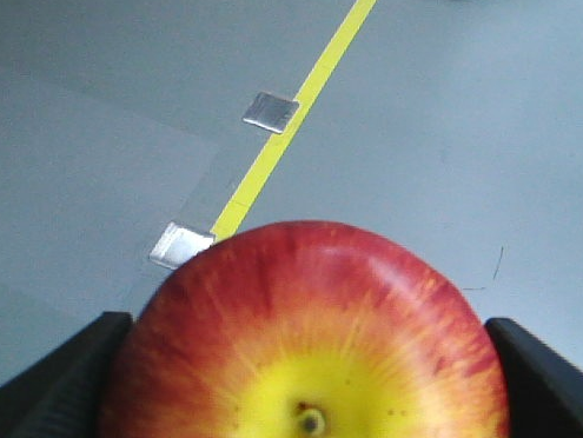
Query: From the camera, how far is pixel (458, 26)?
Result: 1.63 m
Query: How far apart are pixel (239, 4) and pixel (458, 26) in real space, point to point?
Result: 0.65 m
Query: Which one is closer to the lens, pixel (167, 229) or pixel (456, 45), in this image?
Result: pixel (167, 229)
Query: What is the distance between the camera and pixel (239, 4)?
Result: 1.75 m
